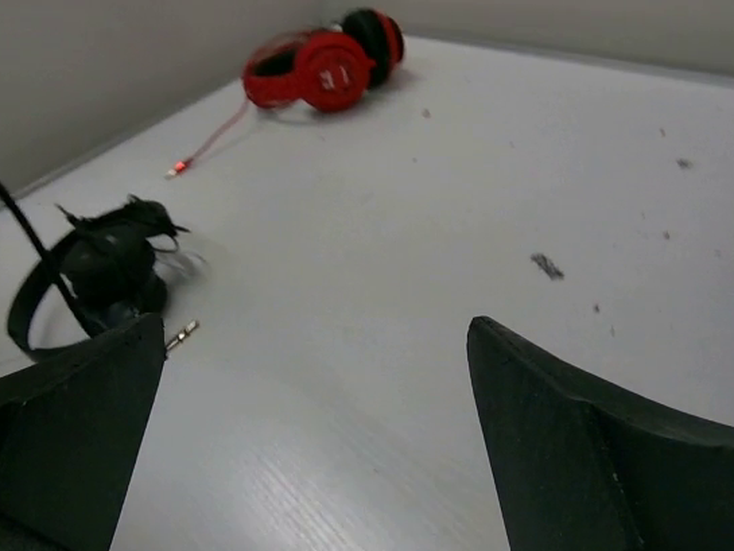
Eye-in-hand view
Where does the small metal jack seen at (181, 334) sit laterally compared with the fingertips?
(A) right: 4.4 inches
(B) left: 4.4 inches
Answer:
B
